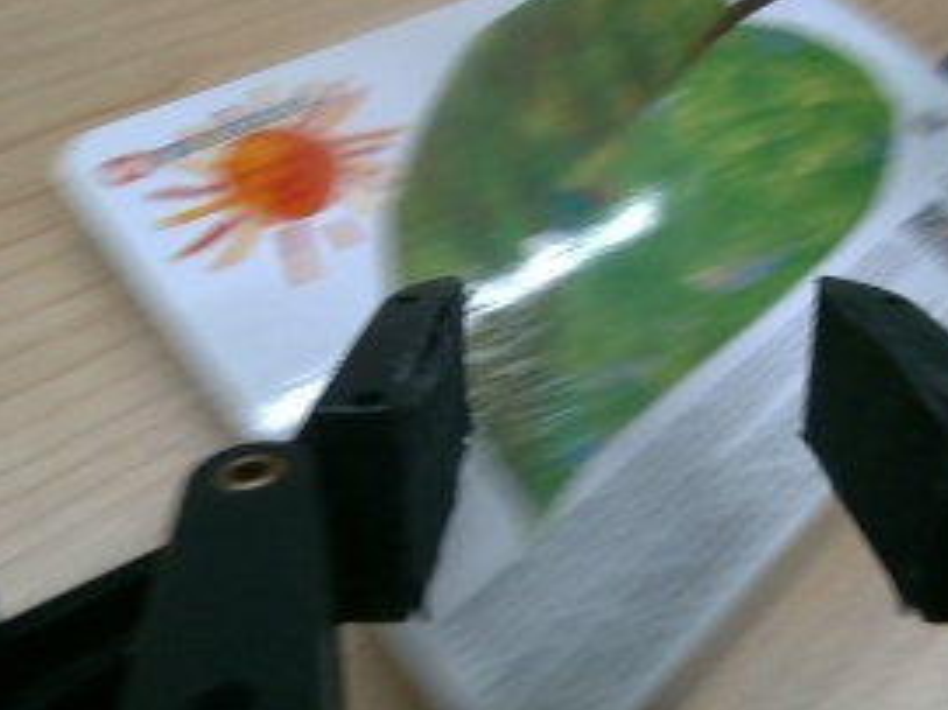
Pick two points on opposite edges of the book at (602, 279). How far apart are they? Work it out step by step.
Physical size: about 13.6 cm
Edge pixels: (353, 42), (826, 493)
Apparent size = sqrt((826 - 353)^2 + (493 - 42)^2) = 654 px
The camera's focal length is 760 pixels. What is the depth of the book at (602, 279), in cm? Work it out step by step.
Depth = focal length * physical size / apparent size = 760 * 13.6 / 654 = 15.8 cm
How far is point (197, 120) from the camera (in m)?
0.151
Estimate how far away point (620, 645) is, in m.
0.110
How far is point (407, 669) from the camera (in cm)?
10.7
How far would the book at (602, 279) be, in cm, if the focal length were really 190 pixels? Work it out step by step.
Depth = focal length * physical size / apparent size = 190 * 13.6 / 654 = 4.0 cm
